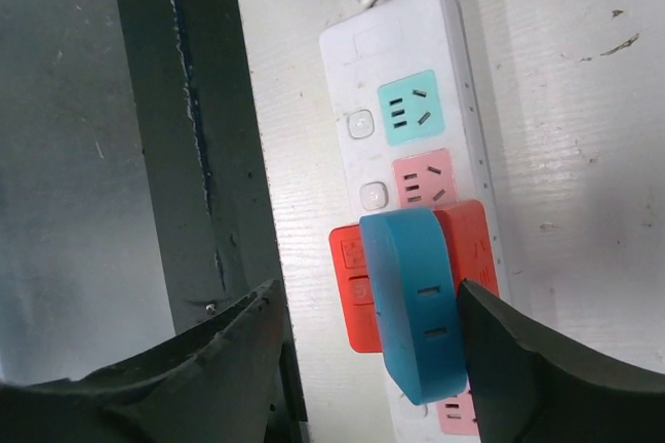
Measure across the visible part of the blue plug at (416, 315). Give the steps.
Physical size ≈ 7.1 cm
Edges: (398, 210), (432, 401)
Size in the image = sqrt((432 - 398)^2 + (401 - 210)^2) = 194 px
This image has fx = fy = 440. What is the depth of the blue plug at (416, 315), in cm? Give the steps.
Depth = focal length * physical size / size in the image = 440 * 7.1 / 194 = 16.1 cm
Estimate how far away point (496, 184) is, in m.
0.251
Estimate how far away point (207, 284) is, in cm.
36.3
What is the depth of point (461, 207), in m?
0.198
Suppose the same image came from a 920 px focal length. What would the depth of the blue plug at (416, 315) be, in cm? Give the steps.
Depth = focal length * physical size / size in the image = 920 * 7.1 / 194 = 33.7 cm
